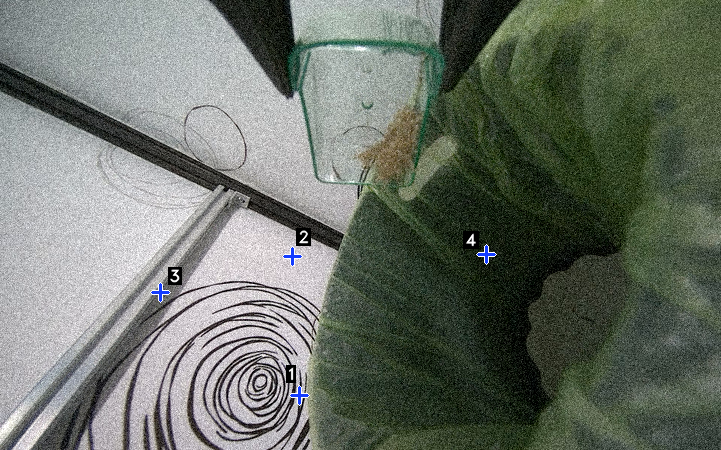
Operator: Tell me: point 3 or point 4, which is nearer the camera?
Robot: point 4
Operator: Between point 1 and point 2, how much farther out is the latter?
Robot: 16.0 cm
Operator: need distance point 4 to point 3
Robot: 41.2 cm
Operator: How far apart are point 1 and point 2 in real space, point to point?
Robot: 23.9 cm
